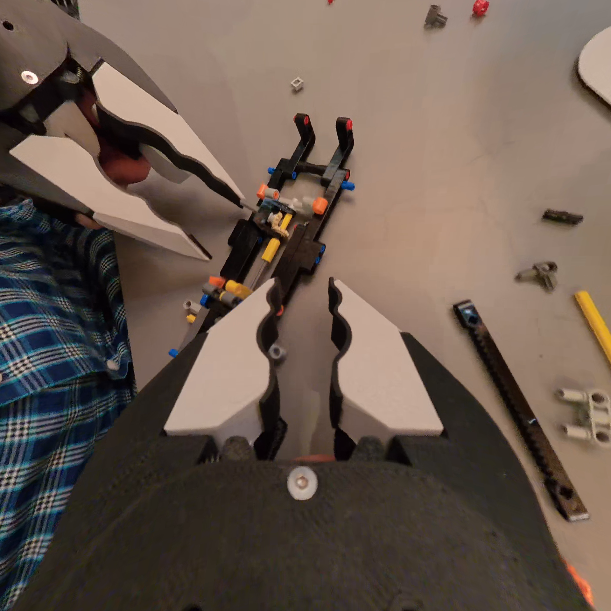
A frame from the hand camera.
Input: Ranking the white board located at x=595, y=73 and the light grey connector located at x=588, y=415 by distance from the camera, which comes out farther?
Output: The white board is the farther one.
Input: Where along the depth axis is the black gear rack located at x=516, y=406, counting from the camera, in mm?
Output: It's 124 millimetres away.
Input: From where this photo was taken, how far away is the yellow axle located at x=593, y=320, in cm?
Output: Roughly 12.6 centimetres.
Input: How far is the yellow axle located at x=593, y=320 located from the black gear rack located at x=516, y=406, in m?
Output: That's roughly 0.058 metres.
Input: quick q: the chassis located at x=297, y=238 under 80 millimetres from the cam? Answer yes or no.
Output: No.
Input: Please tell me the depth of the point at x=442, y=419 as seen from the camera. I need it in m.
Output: About 0.065 metres.
